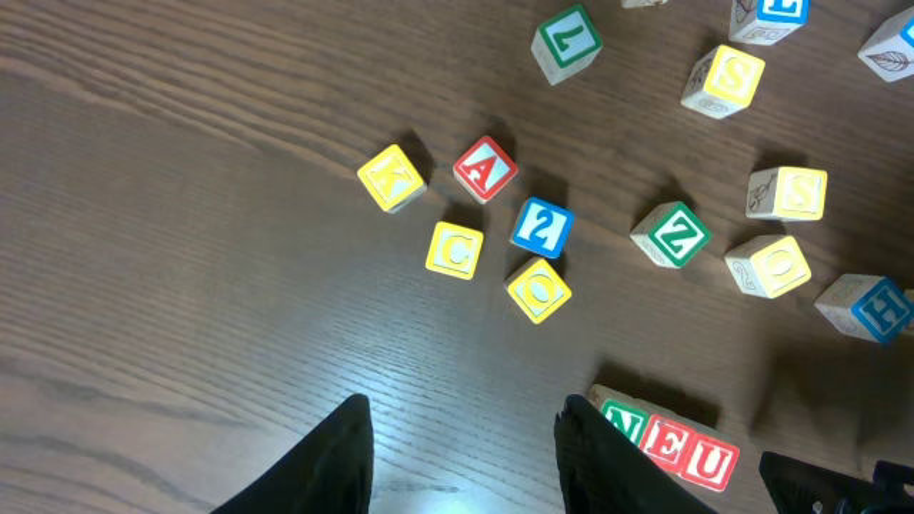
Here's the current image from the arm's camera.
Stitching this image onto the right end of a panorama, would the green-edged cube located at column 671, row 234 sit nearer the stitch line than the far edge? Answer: no
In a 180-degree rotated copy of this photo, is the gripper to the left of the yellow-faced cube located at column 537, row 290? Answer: no
